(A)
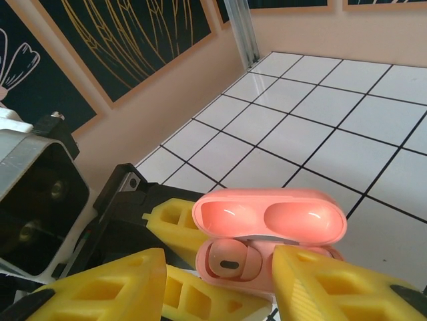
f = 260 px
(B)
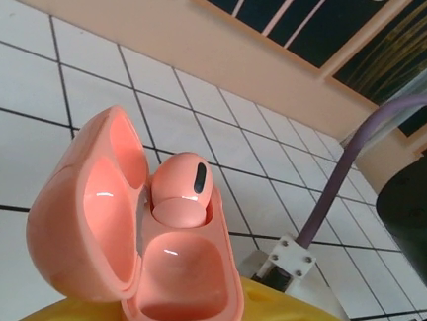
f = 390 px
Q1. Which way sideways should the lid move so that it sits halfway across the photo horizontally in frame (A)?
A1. Left

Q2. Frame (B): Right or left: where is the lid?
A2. Left

